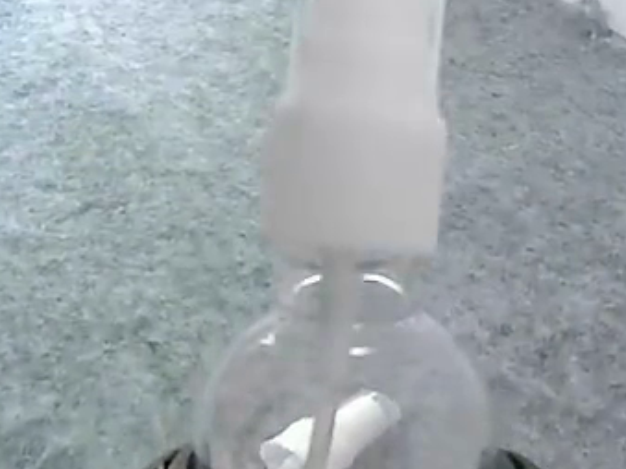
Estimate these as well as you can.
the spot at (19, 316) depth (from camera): 31.0 cm
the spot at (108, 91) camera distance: 42.1 cm
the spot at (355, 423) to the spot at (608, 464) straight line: 22.1 cm
